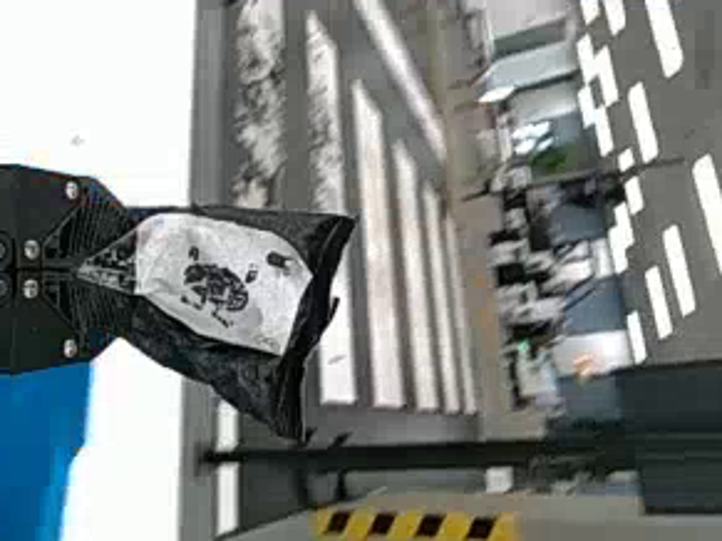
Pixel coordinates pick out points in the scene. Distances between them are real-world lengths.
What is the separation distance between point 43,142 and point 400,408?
3372mm

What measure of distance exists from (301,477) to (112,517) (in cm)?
190.4

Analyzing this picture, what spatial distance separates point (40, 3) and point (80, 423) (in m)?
0.328

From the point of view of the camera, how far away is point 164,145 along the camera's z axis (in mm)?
512

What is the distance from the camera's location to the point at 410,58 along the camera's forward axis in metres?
5.920

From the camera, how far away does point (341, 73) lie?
3.568m

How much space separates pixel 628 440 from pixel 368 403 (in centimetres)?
190.7

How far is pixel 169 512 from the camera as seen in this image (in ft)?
1.450

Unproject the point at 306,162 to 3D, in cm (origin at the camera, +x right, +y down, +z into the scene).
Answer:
(-28.9, -55.8, 276.8)

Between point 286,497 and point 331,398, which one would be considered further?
point 331,398

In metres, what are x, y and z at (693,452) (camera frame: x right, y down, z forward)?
(0.699, 0.387, 1.216)

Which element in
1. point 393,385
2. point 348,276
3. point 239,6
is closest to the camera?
point 239,6

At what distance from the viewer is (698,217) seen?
6.565 m

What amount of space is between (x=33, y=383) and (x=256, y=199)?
197.9 cm

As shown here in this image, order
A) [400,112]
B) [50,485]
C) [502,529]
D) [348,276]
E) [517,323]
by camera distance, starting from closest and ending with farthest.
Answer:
[50,485] → [502,529] → [348,276] → [400,112] → [517,323]

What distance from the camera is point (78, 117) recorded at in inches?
16.27

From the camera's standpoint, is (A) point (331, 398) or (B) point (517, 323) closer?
(A) point (331, 398)

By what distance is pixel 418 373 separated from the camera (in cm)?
409.0

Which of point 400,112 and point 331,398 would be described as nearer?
point 331,398

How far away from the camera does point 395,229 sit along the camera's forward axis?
4.137 meters

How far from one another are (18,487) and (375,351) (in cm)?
305.0

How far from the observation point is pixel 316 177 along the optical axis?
285.6 centimetres

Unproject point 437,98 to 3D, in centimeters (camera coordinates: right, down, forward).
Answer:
(96.4, -221.8, 702.8)
